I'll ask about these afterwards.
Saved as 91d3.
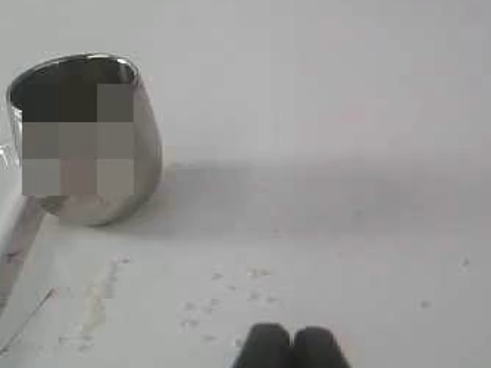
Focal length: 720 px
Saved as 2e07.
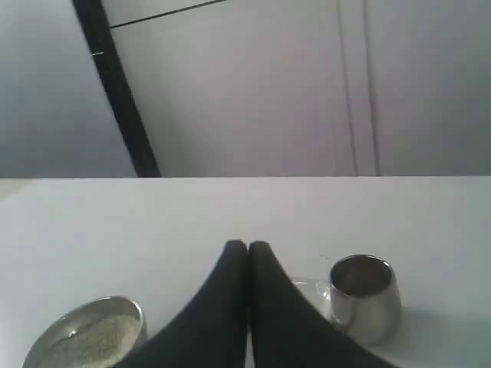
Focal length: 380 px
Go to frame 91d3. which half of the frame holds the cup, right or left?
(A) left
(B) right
A
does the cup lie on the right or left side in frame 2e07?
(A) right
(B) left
A
